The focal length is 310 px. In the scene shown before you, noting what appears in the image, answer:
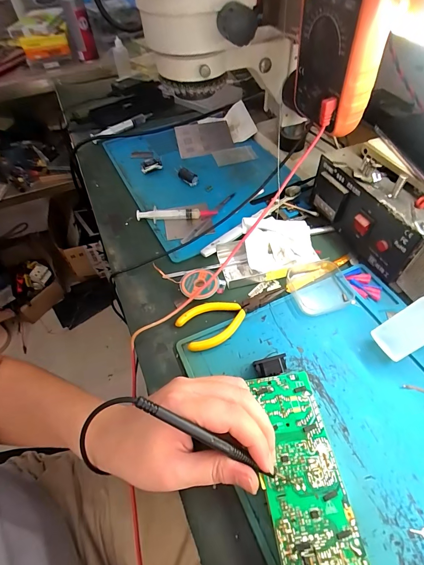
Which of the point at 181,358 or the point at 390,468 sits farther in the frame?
the point at 181,358

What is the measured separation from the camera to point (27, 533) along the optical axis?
0.307 metres

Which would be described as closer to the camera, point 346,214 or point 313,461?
point 313,461

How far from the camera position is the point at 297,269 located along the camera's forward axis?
36.9 centimetres

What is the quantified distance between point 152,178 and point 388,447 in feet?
1.540

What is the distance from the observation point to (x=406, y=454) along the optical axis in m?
0.256

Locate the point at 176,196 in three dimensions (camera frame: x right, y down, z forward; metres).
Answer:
(-0.056, -0.136, 0.486)

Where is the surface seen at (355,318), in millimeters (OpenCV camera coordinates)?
(155, 39, 332)

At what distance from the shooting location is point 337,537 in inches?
8.17

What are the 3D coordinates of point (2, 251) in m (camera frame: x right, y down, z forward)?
(-0.989, -0.147, 1.455)

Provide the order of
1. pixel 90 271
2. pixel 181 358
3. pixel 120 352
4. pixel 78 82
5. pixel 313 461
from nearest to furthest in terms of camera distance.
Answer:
pixel 313 461, pixel 181 358, pixel 78 82, pixel 120 352, pixel 90 271

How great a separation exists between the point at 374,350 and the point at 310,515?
16.3 centimetres

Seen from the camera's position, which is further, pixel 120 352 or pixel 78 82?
pixel 120 352

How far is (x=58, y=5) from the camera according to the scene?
30.11 inches

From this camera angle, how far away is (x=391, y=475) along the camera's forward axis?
0.813ft

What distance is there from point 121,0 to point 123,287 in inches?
34.52

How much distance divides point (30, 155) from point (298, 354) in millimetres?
1028

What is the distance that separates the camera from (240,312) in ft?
1.104

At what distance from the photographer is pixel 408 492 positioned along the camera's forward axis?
0.787ft

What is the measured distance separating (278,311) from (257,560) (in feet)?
0.696

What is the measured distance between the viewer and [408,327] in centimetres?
28.7

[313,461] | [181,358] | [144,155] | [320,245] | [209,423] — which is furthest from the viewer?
[144,155]

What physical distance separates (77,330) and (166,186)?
0.912m
